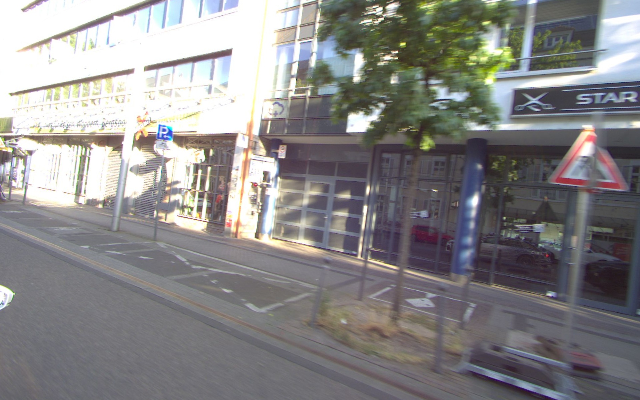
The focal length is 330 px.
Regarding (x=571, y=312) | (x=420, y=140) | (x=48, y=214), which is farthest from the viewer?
(x=48, y=214)

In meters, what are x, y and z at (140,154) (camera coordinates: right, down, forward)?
(-8.77, -2.55, 15.94)

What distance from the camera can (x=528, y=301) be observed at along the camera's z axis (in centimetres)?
730

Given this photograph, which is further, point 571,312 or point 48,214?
point 48,214

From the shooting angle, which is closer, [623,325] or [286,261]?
[623,325]

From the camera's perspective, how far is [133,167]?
624 inches

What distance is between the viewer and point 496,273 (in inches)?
334

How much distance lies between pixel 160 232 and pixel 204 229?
2043mm

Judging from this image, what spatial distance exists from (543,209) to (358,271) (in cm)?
989

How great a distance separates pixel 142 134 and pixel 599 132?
15.8 meters

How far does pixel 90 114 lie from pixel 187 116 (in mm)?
8130

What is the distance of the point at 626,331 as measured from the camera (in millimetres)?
5878

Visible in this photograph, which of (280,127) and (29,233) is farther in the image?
(280,127)

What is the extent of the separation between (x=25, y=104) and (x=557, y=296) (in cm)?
3147

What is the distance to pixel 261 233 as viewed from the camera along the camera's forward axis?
11.9 meters

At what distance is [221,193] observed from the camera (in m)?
13.1

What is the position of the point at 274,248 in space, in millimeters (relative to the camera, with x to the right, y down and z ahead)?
(-1526, 1224, 10593)

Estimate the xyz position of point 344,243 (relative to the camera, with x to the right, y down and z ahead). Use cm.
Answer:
(77, 111, 1107)

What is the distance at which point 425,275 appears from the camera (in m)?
8.85

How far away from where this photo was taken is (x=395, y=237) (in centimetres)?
1162

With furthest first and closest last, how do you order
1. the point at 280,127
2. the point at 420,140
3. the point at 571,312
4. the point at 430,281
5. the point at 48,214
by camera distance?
1. the point at 48,214
2. the point at 280,127
3. the point at 430,281
4. the point at 571,312
5. the point at 420,140

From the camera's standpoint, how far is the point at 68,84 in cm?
1945

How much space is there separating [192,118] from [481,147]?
33.8 feet
